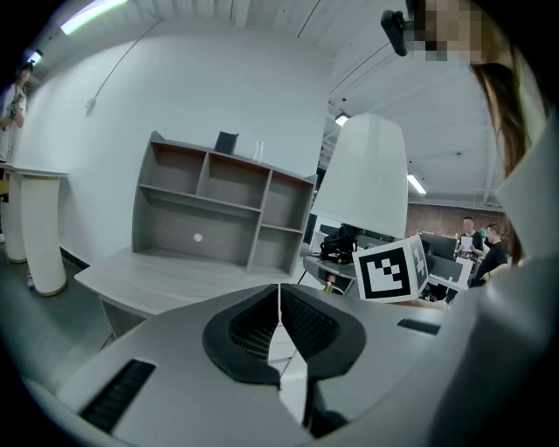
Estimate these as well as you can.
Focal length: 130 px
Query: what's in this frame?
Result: A fisheye view of a workspace with a grey desk and open shelf unit against a white wall, a black-and-white fiducial tag to the right, and people in the background.
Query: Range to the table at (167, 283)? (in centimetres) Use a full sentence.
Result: The depth of the table at (167, 283) is 37.4 centimeters.
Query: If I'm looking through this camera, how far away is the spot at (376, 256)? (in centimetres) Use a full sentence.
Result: The estimated depth of the spot at (376, 256) from the camera is 13.0 centimeters.
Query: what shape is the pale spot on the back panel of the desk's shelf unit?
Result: It's round.
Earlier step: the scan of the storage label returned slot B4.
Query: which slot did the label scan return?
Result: The scan returned slot B4.
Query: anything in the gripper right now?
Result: Nothing visible, looks empty
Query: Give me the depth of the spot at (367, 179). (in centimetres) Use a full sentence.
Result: In this image, the depth of the spot at (367, 179) is roughly 15.3 centimeters.
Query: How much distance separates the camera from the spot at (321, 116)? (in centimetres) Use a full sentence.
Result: Measured from the camera, the spot at (321, 116) is 79.6 centimeters away.
